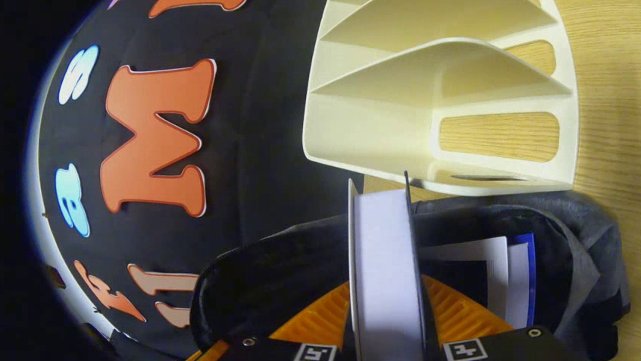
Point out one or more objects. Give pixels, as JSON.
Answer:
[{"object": "bookshelf", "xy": [425, 92]}, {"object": "open schoolbag", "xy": [273, 266]}]

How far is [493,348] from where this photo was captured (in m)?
0.046

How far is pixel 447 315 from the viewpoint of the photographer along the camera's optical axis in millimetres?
81

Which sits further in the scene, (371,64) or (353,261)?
(371,64)

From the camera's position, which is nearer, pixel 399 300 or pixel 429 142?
pixel 399 300

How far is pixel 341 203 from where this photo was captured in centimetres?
64.0

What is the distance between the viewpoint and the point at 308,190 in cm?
60.6

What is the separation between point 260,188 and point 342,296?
1.580 ft

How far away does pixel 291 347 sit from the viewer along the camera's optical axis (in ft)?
0.222

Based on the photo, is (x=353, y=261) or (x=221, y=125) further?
(x=221, y=125)

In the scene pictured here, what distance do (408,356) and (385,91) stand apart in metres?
0.264

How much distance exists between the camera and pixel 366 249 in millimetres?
116

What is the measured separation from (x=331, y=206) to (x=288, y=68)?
1.344 ft

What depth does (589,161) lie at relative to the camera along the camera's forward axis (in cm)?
10.1

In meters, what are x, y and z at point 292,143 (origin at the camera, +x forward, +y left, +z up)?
(0.571, 0.068, 0.097)

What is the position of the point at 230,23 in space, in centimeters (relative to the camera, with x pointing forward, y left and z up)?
(48.2, 27.2, 45.2)

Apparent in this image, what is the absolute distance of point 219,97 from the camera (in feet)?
1.658

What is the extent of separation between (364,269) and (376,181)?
442mm
